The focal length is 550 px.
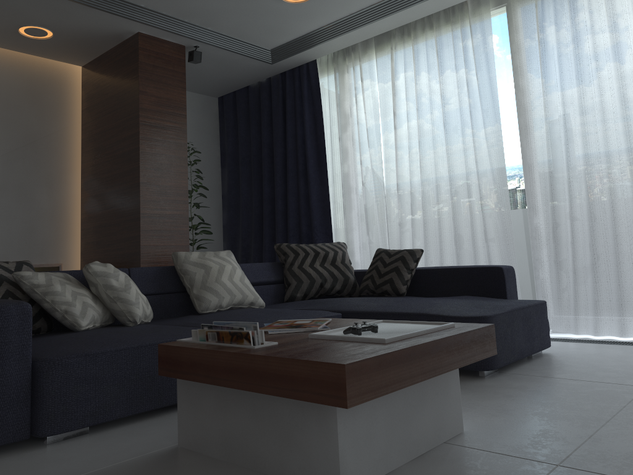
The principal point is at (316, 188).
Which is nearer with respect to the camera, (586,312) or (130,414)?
(130,414)

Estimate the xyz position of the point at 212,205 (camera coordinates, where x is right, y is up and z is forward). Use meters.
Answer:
(-1.17, -0.19, 6.14)

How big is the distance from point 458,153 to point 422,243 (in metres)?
0.80

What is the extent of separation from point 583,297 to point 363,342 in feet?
8.67

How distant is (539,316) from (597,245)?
85cm

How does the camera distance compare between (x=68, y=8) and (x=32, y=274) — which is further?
(x=68, y=8)

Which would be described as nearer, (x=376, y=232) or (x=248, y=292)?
(x=248, y=292)

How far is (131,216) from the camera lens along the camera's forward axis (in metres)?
4.40

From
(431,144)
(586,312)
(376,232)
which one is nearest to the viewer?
(586,312)

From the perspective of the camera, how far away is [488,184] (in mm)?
4189

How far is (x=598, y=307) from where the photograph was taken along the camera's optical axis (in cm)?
353

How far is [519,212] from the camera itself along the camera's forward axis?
410 cm

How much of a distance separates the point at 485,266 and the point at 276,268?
1.50 m

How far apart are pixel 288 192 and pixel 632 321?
314 centimetres

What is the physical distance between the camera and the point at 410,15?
448cm

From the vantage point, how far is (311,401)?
52.4 inches

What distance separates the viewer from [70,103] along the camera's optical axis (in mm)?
5207

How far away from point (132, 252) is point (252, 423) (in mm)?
3063

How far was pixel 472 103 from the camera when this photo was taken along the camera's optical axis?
4264 mm

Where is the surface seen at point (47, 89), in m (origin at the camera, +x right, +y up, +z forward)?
(-2.49, 0.92, 5.07)

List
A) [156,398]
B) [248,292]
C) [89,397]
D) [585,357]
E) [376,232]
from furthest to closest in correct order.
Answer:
[376,232] → [248,292] → [585,357] → [156,398] → [89,397]

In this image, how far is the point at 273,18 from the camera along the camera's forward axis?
441 cm

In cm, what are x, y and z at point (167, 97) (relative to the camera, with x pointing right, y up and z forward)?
(-127, 78, 464)
